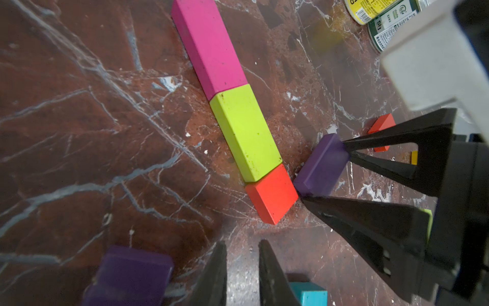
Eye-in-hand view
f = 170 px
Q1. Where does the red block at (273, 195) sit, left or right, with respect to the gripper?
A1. right

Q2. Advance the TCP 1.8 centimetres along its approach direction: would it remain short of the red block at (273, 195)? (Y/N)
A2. Y

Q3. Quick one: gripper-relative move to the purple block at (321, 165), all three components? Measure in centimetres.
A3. right by 6.7 centimetres; up by 1.2 centimetres; forward by 6.4 centimetres

